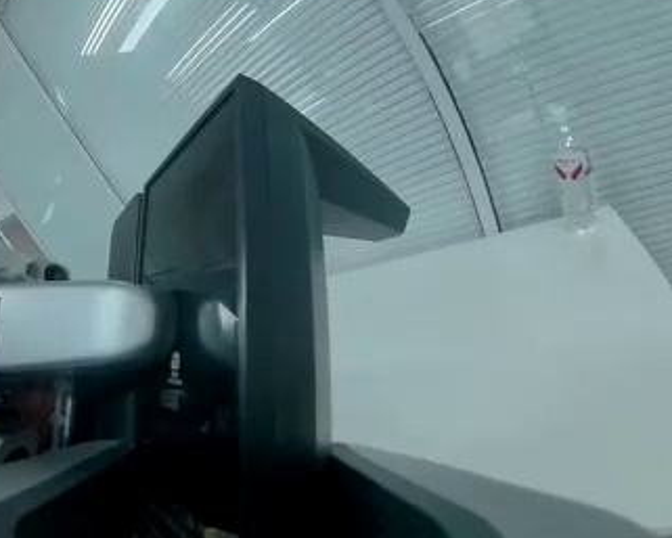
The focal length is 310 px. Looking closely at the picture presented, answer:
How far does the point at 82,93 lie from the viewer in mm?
806

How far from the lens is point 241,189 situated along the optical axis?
0.306 ft

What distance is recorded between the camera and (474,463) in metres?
0.338

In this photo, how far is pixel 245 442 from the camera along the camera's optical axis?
74mm

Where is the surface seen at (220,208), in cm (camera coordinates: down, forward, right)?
(-2.0, 9.8, -3.7)

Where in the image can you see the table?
(532, 375)

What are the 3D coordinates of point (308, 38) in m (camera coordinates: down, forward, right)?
(-0.510, 0.635, -0.032)

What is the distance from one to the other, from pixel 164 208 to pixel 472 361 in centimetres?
48.6

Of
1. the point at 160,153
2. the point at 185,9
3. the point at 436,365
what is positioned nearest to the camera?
the point at 436,365

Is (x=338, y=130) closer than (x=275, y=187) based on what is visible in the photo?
No

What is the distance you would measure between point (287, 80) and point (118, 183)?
30.83 inches

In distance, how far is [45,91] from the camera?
820 mm

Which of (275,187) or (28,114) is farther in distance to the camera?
(28,114)

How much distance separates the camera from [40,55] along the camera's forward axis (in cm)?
73.1

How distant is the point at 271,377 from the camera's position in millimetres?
84

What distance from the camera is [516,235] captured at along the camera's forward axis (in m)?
0.688

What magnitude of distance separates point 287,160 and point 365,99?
0.680 metres

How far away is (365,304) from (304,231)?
654mm
